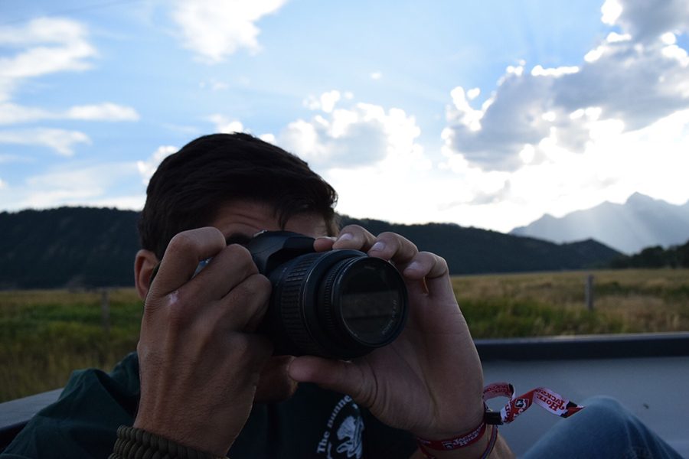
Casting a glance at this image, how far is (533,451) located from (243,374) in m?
1.15

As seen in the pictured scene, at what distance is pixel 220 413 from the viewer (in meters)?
1.12

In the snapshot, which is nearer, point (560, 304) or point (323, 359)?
point (323, 359)

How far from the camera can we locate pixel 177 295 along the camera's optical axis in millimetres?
1137

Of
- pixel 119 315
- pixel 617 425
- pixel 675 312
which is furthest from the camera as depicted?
pixel 119 315

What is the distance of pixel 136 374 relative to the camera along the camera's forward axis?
149 centimetres

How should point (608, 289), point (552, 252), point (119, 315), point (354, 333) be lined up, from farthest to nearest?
point (552, 252) > point (608, 289) > point (119, 315) > point (354, 333)

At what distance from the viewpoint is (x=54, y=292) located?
37750 mm

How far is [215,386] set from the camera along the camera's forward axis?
1.12 meters

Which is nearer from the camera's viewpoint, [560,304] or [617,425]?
[617,425]

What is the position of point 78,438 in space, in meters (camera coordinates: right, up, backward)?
(-0.55, -0.43, -1.21)

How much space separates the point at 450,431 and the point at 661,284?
23975 millimetres

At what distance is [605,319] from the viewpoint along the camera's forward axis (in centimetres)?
845

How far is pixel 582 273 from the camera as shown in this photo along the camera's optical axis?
155 ft

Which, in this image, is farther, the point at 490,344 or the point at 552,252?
the point at 552,252

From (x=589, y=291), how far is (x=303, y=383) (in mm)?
12386

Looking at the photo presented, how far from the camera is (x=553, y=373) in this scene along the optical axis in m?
3.18

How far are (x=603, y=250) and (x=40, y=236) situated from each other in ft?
213

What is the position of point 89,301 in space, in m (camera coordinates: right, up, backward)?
(-10.28, -2.89, -23.81)

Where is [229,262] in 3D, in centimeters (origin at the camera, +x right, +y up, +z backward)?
(-24, -7, -121)

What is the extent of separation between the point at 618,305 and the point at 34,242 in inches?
2755

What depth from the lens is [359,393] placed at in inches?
55.9

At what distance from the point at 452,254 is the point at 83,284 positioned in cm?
5473
